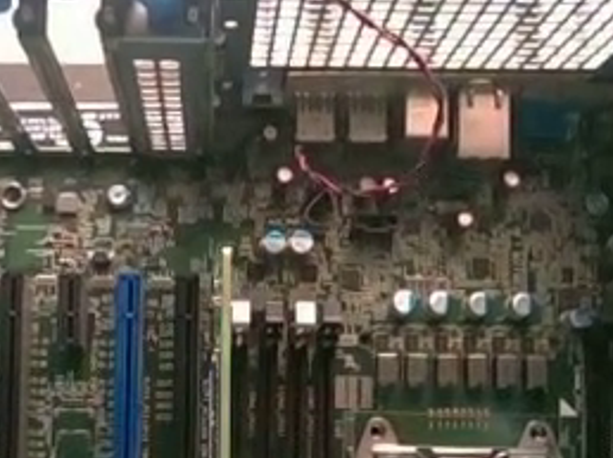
Depth-wise, the point at (393, 167) exceeds the point at (191, 24) by 0.112 m.
The camera sees the point at (257, 217) at a depth of 0.342 m.
Along the camera's viewing axis, the point at (293, 1) is 0.267 m out.
